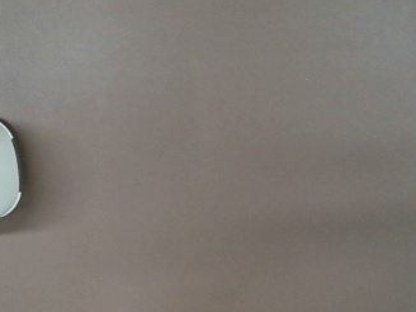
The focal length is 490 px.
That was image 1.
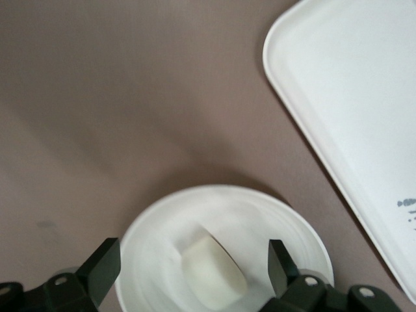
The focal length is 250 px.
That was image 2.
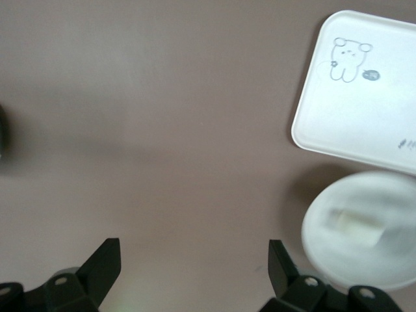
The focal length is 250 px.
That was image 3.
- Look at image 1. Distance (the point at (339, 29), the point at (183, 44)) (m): 0.19
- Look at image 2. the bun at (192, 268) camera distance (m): 0.25
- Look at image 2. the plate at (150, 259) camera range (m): 0.25
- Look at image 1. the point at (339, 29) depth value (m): 0.62
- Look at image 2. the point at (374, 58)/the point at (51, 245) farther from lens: point at (51, 245)
